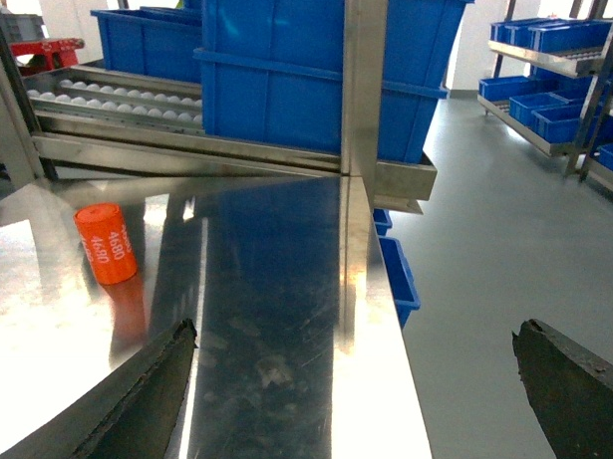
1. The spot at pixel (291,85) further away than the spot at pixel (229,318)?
yes
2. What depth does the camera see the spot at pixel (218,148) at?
0.793 m
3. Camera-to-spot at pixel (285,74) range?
0.765 m
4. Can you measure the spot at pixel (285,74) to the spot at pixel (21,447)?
0.776 m
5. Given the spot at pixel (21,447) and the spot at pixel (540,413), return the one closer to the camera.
the spot at pixel (21,447)
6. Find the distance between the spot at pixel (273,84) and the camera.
0.776 m
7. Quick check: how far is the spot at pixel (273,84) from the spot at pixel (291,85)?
0.035 m
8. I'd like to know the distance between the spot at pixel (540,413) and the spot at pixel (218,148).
0.767 m
